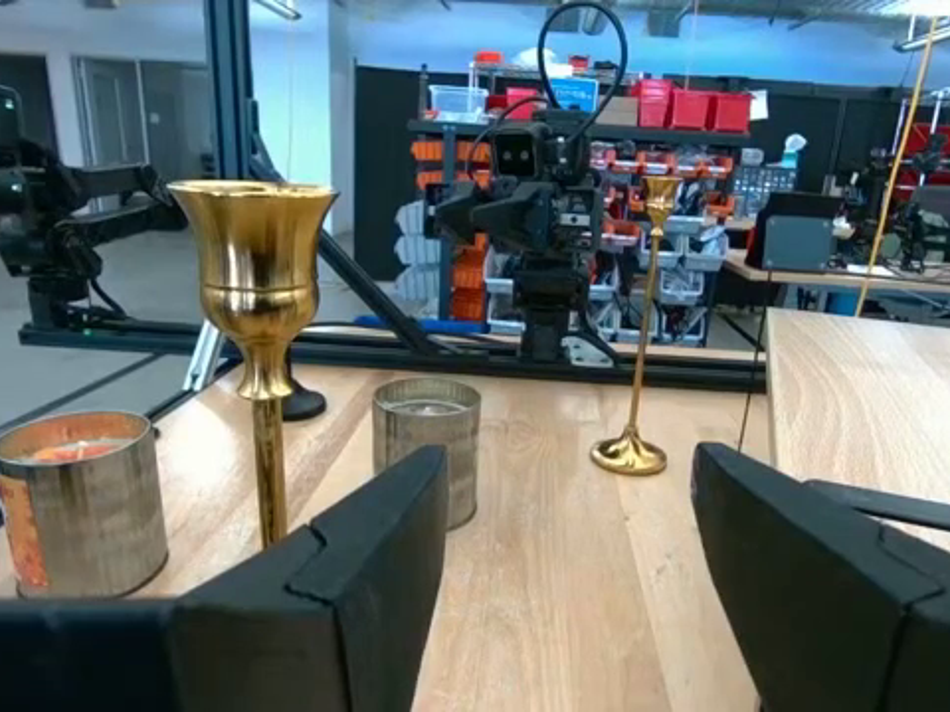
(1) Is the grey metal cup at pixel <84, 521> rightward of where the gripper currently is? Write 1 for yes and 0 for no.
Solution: 0
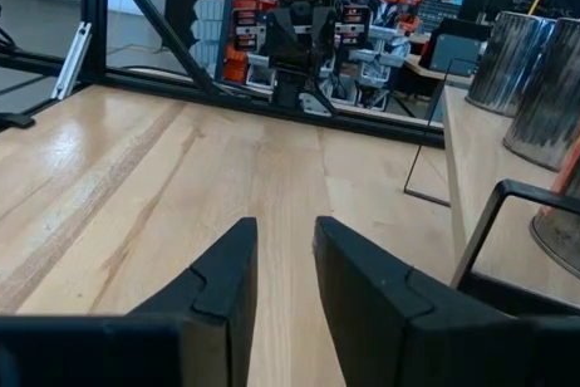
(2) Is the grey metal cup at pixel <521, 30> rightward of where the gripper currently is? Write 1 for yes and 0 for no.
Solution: 1
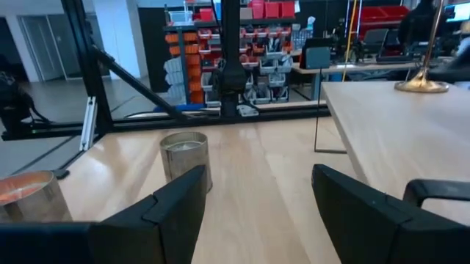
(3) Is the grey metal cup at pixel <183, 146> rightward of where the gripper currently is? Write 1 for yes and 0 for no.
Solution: 0
